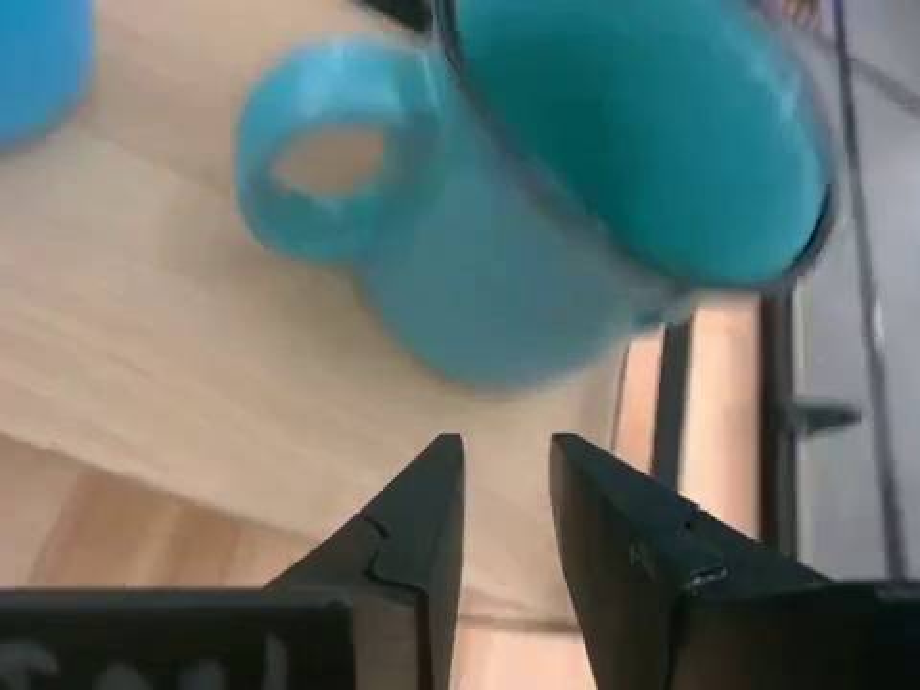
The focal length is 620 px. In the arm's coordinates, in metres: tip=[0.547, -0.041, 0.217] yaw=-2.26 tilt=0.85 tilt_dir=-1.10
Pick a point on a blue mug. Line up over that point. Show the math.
Blue mug: pixel (600, 184)
Where the gripper would land: (367, 512)
Gap right in the picture ≈ 0.052 m
Gap up in the picture ≈ 0.093 m
Picture right, in the arm's axes = (cos(yaw), sin(yaw)) = (cos(-2.26), sin(-2.26)) = (-0.636, -0.772)
Picture up, in the arm's axes = (-sin(yaw), cos(yaw)) = (0.772, -0.636)
Move = gap right · picture right + gap up · picture up = 0.052 · (-0.636, -0.772) + 0.093 · (0.772, -0.636) = (0.039, -0.099) m
Goal = tip + move = (0.547, -0.041) + (0.039, -0.099) = (0.586, -0.140) m
Length of the move = √(0.039² + (-0.099)²) = 0.106 m
Lined up already (within 0.02 m)? 0.106 ≥ 0.02, so no
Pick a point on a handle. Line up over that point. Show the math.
Handle: pixel (344, 83)
Where the gripper would land: (367, 512)
Gap right in the picture ≈ -0.033 m
Gap up in the picture ≈ 0.079 m
Picture right, in the arm's axes = (cos(yaw), sin(yaw)) = (cos(-2.26), sin(-2.26)) = (-0.636, -0.772)
Picture up, in the arm's axes = (-sin(yaw), cos(yaw)) = (0.772, -0.636)
Move = gap right · picture right + gap up · picture up = -0.033 · (-0.636, -0.772) + 0.079 · (0.772, -0.636) = (0.082, -0.025) m
Goal = tip + move = (0.547, -0.041) + (0.082, -0.025) = (0.629, -0.066) m
Length of the move = √(0.082² + (-0.025)²) = 0.086 m
Lined up already (within 0.02 m)? 0.086 ≥ 0.02, so no
